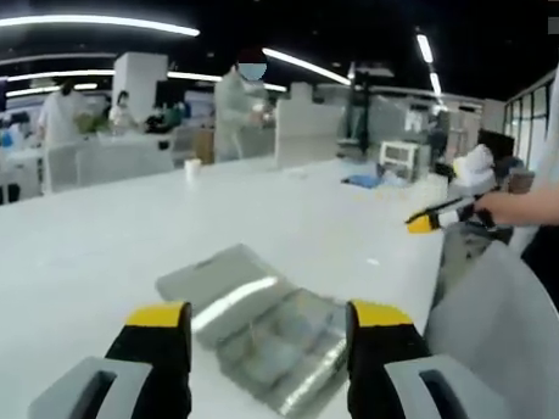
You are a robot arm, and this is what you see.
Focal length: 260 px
Seen from the camera, point 333,167 lies at a depth of 1.5 m.
From point 384,309 to point 333,167 it is 1.5 m.
Relative to the camera, point 197,146 sits at a depth of 3.1 m.
For point 94,32 versus point 54,157, closer to the camera is point 54,157.
Point 458,292 lies at roughly 0.3 m from the camera.
